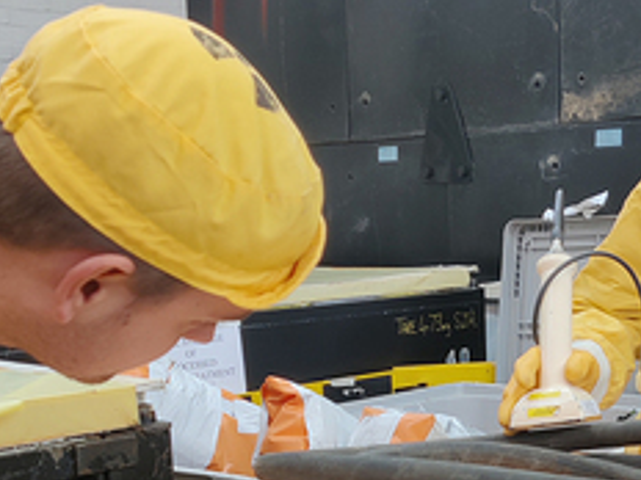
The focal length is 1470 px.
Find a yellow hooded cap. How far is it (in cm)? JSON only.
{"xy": [169, 150], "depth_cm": 125.1}
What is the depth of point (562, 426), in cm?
188.9
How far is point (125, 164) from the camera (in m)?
1.244
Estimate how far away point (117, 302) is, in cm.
132.1
